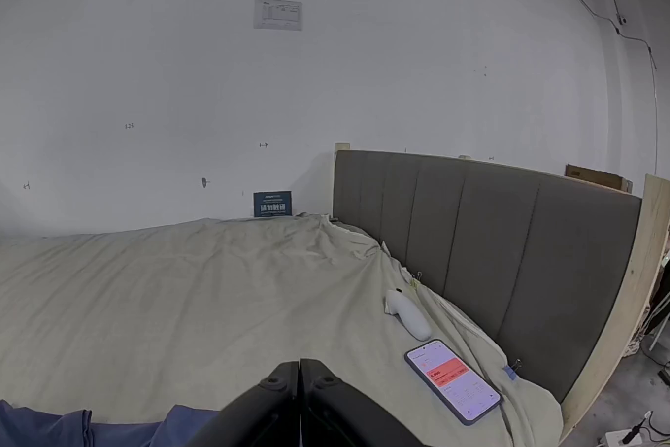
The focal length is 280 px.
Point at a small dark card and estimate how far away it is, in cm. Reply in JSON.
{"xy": [267, 202], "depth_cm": 127.6}
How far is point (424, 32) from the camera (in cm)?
115.7
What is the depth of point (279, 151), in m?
1.22
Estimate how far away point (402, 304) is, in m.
0.49
